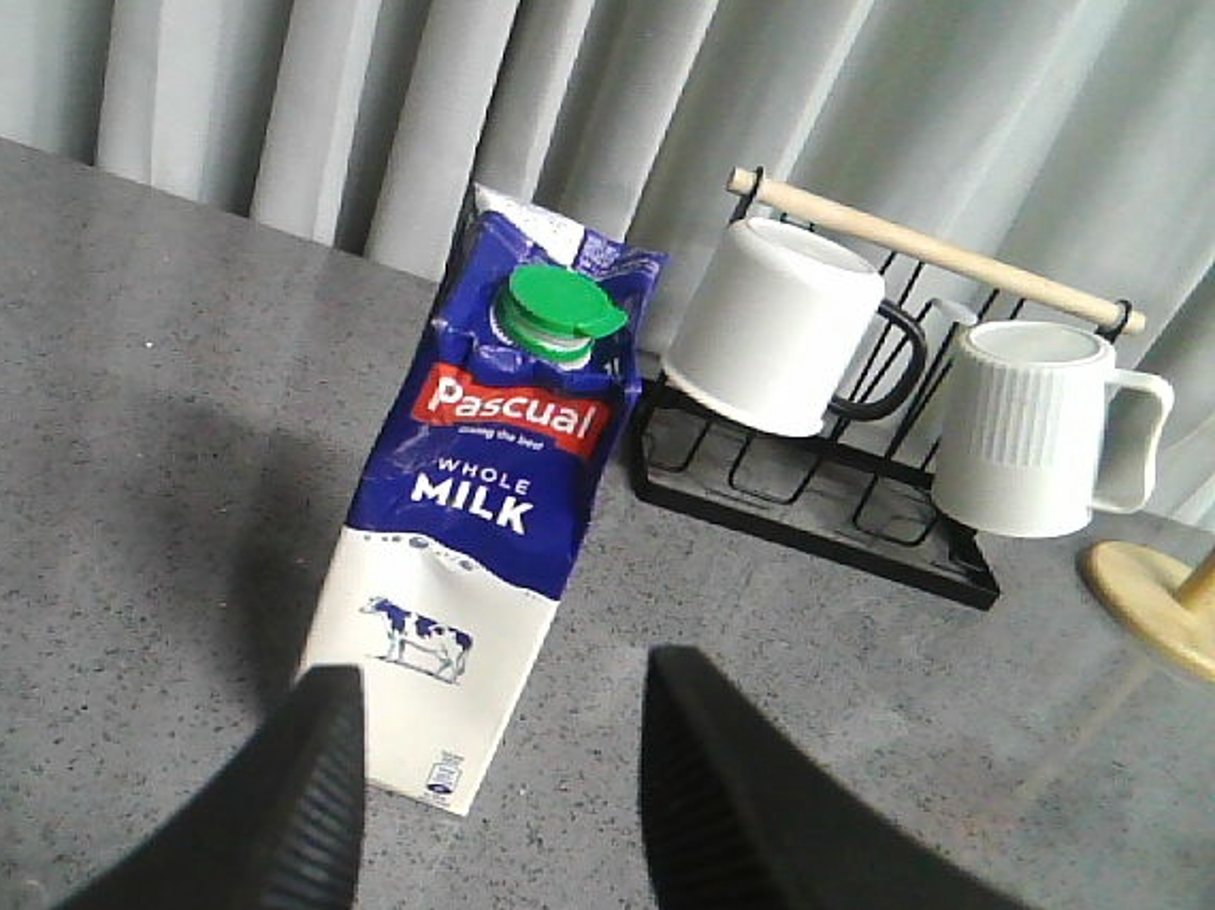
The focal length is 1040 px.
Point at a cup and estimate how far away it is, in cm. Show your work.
Position in the image: (1028, 461)
Edge pixels: (1025, 536), (1074, 328)
Size in pixels = √((1074 − 1025)² + (536 − 328)²) = 214 px
Actual size ≈ 11.5 cm
Depth = focal length × actual size / size in pixels = 1040 × 11.5 / 214 = 55.9 cm
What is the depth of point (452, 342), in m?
0.286
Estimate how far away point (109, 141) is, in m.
0.717
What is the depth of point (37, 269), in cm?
58.6
